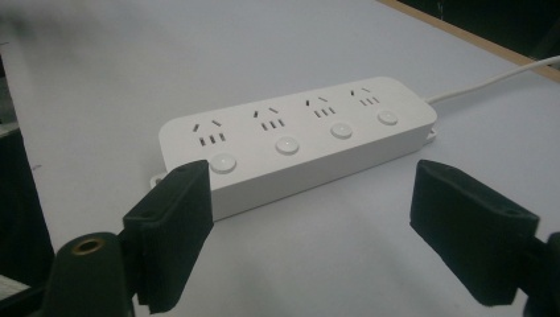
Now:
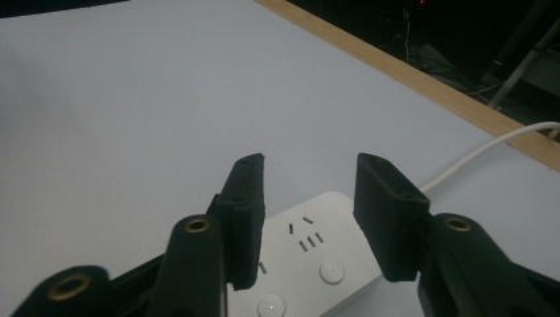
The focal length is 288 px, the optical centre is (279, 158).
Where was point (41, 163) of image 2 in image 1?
[142, 58]
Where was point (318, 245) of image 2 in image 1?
[375, 103]
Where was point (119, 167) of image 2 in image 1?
[203, 64]
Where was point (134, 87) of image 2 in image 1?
[207, 18]
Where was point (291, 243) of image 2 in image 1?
[353, 100]
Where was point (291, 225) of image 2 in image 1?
[352, 91]
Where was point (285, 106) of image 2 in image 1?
[336, 38]
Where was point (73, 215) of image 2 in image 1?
[172, 89]
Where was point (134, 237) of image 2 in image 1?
[220, 105]
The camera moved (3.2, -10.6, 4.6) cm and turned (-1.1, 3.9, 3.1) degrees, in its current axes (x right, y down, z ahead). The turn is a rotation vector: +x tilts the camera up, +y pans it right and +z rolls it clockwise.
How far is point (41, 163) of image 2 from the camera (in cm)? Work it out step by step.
In image 1: (142, 58)
Lens distortion: small
Without the rotation = (142, 58) rotated by (1.1, -3.9, -3.1) degrees = (110, 56)
Parallax in y = 56 − 163 = -107 px
Pixels from centre = 56 − 158 = -102 px
Depth = (focal length × move down − pixels from centre × move ahead) / parallax = (288 × (-10.6) − (-102) × 4.6) / (-107) = (-3052.8 − (-469.2)) / (-107) = -2583.6 / (-107) = 24.1 cm
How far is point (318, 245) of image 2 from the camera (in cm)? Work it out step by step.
In image 1: (375, 103)
Lens distortion: small
Without the rotation = (375, 103) rotated by (1.1, -3.9, -3.1) degrees = (351, 94)
Parallax in y = 94 − 245 = -151 px
Pixels from centre = 94 − 158 = -64 px
Depth = (focal length × move down − pixels from centre × move ahead) / parallax = (288 × (-10.6) − (-64) × 4.6) / (-151) = (-3052.8 − (-294.4)) / (-151) = -2758.4 / (-151) = 18.3 cm
